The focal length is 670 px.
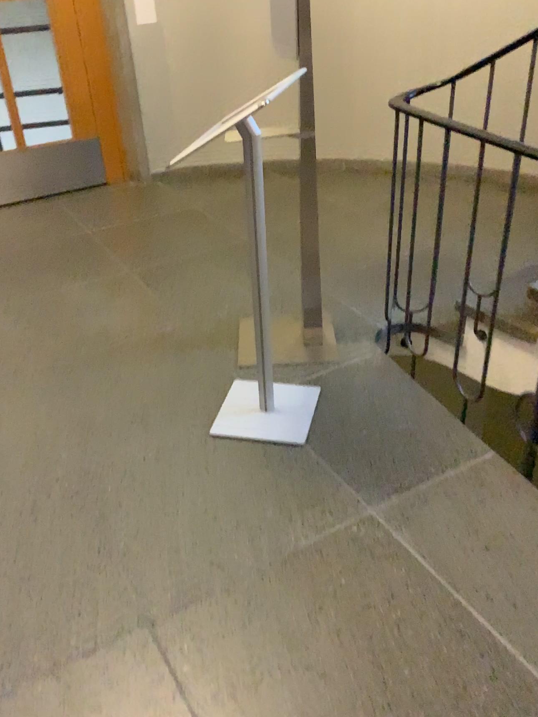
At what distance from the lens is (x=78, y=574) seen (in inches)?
69.7

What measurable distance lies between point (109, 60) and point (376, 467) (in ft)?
11.0

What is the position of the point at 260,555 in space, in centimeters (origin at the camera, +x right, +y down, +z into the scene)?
(-2, 53, 180)

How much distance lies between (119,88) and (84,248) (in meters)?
1.25

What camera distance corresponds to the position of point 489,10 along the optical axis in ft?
12.5

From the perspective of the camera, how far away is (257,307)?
6.74 ft

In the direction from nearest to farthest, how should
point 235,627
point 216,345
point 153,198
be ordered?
point 235,627
point 216,345
point 153,198

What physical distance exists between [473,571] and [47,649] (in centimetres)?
107

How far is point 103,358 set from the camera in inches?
107

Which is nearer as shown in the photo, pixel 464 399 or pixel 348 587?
pixel 348 587

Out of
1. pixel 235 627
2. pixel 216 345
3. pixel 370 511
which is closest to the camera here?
pixel 235 627

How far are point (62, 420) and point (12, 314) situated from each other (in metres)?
0.98

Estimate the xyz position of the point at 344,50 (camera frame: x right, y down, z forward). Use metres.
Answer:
(0.48, -1.95, 4.25)

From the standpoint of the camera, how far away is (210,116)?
4491 mm

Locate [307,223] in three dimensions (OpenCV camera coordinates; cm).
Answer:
(14, -49, 241)

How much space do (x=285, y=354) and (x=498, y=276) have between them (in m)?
0.87

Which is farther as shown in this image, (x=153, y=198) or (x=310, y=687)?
(x=153, y=198)

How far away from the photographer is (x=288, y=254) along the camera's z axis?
3.35 meters

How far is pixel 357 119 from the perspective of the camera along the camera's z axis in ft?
14.7

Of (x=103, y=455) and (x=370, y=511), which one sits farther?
(x=103, y=455)

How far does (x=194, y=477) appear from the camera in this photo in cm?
208

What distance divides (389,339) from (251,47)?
8.80 ft

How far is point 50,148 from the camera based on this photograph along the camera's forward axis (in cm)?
436
